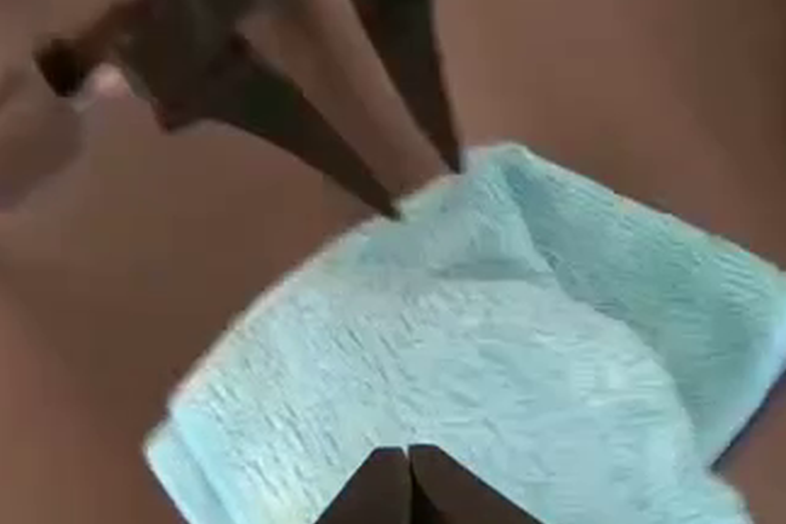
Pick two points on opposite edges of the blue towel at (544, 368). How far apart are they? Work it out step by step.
Real size ≈ 18.1 cm
Edge pixels: (191, 373), (783, 366)
Size in pixels = √((783 - 191)² + (373 - 366)²) = 592 px
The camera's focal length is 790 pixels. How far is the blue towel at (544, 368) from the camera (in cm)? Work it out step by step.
Depth = focal length × real size / size in pixels = 790 × 18.1 / 592 = 24.2 cm
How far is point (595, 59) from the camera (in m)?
0.28
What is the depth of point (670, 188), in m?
0.25
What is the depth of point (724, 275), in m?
0.22
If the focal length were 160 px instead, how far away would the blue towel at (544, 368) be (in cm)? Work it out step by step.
Depth = focal length × real size / size in pixels = 160 × 18.1 / 592 = 4.9 cm
